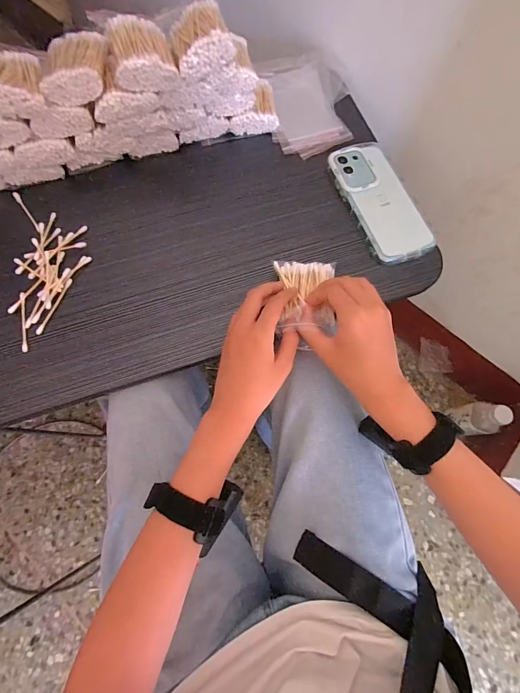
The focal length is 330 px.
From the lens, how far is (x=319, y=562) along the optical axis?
345 millimetres

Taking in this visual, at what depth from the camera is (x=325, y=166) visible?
1.404 feet

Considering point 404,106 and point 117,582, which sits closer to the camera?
point 117,582

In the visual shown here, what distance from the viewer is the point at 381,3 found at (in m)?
0.41

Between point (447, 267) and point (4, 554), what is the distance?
1082 mm

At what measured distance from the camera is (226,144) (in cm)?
44.8

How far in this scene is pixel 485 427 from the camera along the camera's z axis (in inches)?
27.24

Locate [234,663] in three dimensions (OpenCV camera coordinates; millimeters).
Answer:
(-23, 297, 312)

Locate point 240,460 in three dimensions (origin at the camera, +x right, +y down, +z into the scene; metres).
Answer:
(-0.047, 0.272, 0.794)

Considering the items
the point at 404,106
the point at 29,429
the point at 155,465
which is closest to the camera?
the point at 155,465

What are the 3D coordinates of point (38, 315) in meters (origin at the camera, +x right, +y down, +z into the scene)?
(-0.242, -0.034, 0.364)

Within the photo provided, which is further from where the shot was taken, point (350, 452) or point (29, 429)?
point (29, 429)

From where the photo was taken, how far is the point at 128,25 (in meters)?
0.34

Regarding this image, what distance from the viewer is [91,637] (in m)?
0.24

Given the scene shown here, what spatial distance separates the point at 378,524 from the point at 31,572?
774mm

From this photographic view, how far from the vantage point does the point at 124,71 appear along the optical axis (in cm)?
32.5

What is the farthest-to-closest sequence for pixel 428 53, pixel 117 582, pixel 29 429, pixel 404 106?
pixel 29 429
pixel 404 106
pixel 428 53
pixel 117 582

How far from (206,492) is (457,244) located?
546mm

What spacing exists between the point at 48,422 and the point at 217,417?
2.312ft

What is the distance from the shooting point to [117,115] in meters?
0.36

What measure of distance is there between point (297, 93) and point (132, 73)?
0.23 meters

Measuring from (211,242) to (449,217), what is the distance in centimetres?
38.5

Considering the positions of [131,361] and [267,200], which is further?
[267,200]
